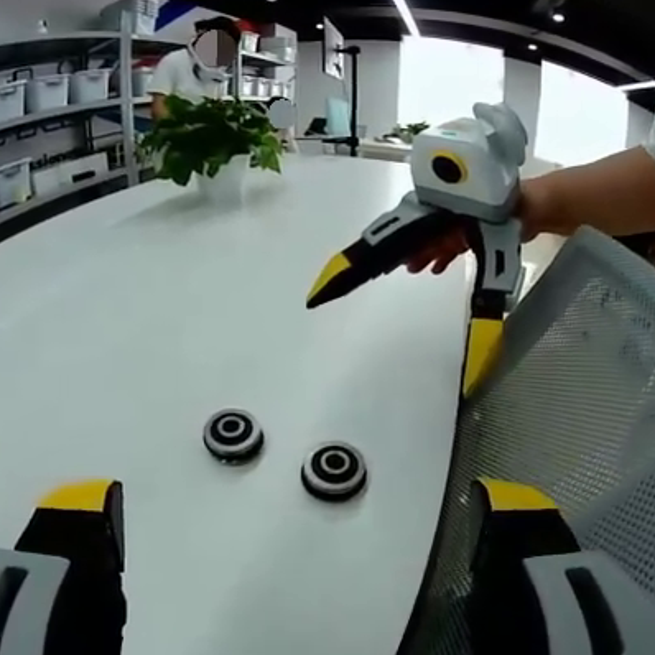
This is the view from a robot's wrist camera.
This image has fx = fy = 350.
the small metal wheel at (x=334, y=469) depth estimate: 21.8 centimetres
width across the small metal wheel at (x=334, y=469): 4.3 centimetres
